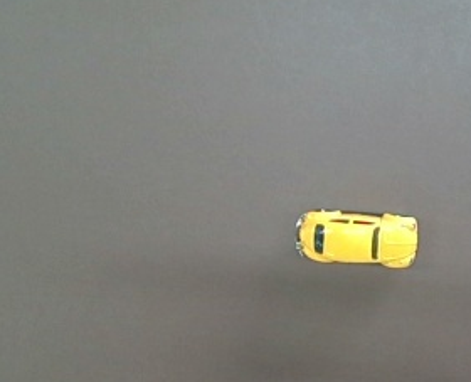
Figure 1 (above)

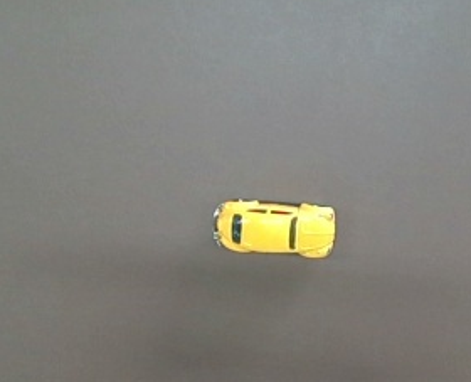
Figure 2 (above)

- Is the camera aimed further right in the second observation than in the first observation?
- Yes.
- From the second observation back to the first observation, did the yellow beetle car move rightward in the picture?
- Yes.
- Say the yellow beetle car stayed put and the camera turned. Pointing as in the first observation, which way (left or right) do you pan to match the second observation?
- Right.
